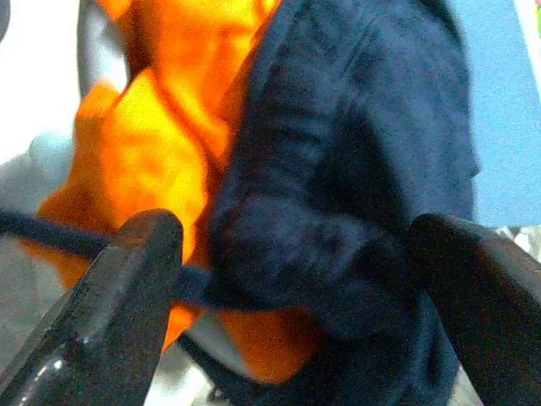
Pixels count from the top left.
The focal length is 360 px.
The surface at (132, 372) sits 0.068m from the camera.
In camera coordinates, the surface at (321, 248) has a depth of 0.097m.
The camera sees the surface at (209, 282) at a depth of 0.106m.
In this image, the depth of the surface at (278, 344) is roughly 0.125m.
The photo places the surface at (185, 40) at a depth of 0.120m.
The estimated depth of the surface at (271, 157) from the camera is 0.112m.
